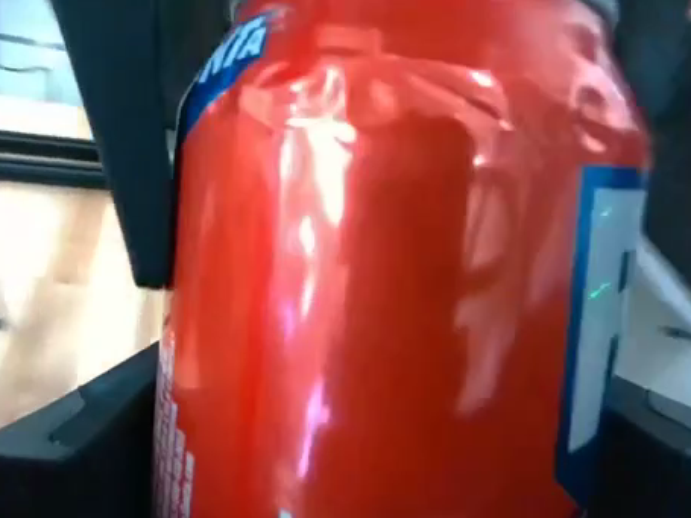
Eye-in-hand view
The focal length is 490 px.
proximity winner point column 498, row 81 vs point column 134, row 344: Point column 498, row 81
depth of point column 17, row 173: 530 mm
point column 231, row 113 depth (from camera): 62 mm
